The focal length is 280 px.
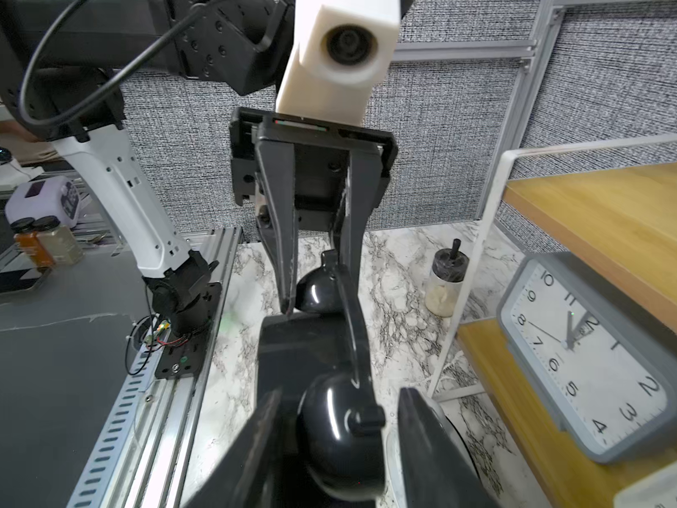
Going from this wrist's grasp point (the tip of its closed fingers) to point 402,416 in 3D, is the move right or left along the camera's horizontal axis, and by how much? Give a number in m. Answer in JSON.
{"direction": "right", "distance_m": 0.018}

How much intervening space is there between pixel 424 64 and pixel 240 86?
58.4 centimetres

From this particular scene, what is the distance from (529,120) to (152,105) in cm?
91.4

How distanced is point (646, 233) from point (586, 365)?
0.399 ft

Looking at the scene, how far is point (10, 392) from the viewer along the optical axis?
467 millimetres

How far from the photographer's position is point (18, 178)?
3.319 feet

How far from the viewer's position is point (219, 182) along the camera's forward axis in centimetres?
74.7

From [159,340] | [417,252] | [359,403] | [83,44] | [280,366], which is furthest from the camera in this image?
[417,252]

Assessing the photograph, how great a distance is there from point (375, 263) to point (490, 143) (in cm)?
44.7

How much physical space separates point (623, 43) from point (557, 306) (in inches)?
21.63

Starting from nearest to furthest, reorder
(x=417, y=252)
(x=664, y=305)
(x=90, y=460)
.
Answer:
(x=664, y=305) < (x=90, y=460) < (x=417, y=252)

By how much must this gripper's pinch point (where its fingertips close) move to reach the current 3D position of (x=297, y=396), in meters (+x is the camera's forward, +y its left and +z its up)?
(0.007, 0.016, 0.001)

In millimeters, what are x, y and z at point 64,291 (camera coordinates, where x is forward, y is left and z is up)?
(636, 607, -78)

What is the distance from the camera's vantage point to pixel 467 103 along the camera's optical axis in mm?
701

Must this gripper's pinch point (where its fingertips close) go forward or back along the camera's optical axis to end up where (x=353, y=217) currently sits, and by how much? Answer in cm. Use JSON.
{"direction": "forward", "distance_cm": 6.0}

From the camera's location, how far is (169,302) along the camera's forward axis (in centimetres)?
46.2

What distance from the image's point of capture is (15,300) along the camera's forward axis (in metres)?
0.62

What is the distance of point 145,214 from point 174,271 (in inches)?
3.65

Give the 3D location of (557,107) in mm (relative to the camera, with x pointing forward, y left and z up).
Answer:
(638, -501, 313)

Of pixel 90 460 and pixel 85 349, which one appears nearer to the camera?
pixel 90 460

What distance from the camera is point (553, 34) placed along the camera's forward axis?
23.77 inches

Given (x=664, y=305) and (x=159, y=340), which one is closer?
(x=664, y=305)

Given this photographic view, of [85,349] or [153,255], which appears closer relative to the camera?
[153,255]

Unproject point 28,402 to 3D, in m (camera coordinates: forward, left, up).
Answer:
(0.455, 0.487, -0.218)

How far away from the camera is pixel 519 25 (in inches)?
24.12

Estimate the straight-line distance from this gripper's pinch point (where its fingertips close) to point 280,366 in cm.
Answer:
3.0

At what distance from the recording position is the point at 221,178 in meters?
0.74
